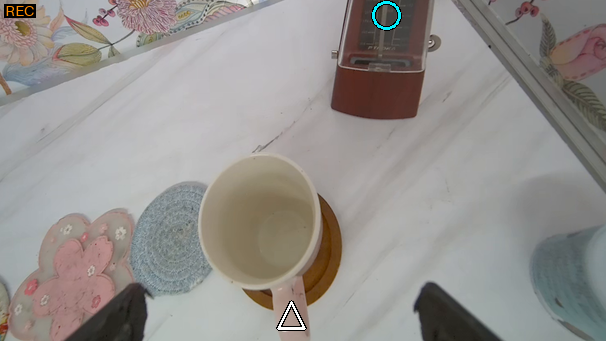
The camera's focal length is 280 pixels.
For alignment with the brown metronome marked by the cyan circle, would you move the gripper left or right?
Right.

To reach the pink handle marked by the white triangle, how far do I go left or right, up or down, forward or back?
1.0 cm right, 7.3 cm down, 4.1 cm forward.

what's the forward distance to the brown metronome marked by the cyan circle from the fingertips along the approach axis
18.2 cm.

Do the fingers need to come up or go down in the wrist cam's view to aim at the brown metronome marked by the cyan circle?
Up.

